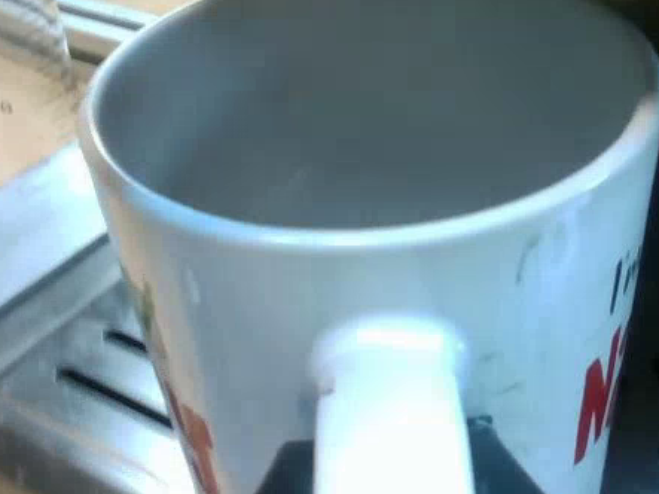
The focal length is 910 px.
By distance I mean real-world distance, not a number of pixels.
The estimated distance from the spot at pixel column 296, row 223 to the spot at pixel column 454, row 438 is 3.4 in.
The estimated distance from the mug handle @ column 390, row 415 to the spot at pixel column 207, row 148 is 3.2 in.
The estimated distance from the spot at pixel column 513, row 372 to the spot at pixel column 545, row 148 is 2.0 in.
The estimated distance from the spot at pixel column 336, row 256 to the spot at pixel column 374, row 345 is 0.5 in.
